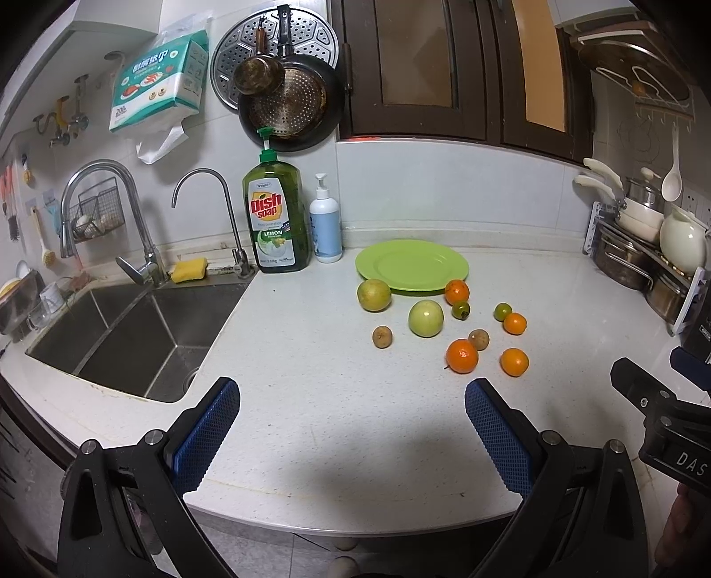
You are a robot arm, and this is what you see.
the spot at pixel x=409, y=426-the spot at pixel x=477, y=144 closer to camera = spot at pixel x=409, y=426
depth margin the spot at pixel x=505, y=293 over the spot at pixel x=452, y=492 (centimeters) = 25.7
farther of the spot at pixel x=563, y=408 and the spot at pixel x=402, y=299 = spot at pixel x=402, y=299
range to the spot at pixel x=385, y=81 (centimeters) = 48.8
